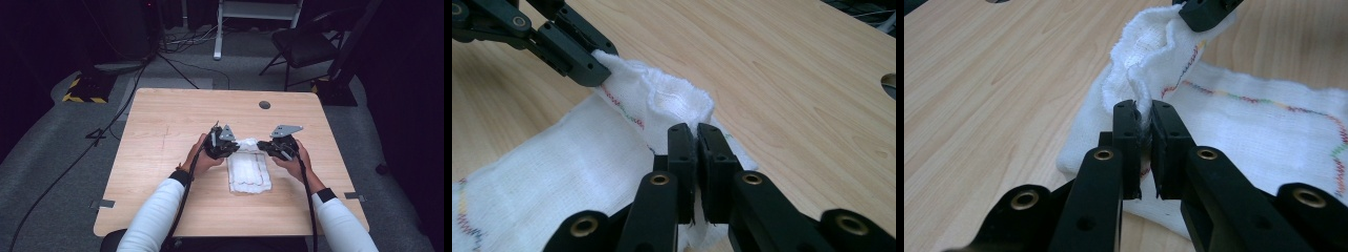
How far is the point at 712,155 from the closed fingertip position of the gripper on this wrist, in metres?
0.036

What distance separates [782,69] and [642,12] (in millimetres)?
178

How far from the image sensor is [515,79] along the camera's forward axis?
0.685ft

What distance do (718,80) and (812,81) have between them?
9.9 centimetres

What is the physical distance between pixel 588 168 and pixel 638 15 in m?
0.202

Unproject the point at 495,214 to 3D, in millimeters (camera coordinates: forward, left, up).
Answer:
(146, 115, -57)

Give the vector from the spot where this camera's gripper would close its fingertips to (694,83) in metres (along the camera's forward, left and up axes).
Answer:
(0.107, -0.011, 0.047)

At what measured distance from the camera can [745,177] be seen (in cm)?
6.8

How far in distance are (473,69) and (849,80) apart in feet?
1.223

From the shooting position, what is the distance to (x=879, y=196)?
0.169m

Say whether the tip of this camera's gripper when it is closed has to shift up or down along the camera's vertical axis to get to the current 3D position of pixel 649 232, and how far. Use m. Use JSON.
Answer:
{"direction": "down", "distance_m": 0.017}

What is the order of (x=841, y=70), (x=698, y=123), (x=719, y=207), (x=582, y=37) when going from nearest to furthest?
(x=719, y=207)
(x=698, y=123)
(x=582, y=37)
(x=841, y=70)

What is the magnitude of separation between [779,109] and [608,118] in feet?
0.497

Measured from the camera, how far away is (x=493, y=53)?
22.5cm

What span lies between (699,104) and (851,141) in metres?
0.168

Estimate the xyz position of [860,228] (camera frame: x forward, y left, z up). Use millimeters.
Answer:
(52, -43, -24)

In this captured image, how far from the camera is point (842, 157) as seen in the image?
185mm

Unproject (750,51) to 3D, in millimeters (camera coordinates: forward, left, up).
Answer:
(251, -86, 81)

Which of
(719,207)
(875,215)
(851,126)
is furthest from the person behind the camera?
(851,126)

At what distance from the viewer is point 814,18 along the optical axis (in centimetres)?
29.7

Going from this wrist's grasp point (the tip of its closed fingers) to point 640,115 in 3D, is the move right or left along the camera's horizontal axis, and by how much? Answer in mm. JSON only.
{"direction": "left", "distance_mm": 25}

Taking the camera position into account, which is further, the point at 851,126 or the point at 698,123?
the point at 851,126

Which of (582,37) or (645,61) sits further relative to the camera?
(645,61)

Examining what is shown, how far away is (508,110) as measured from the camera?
0.622 ft

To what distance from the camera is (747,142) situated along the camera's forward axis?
188mm

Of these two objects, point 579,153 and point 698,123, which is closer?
point 698,123

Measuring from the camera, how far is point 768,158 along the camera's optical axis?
180 millimetres
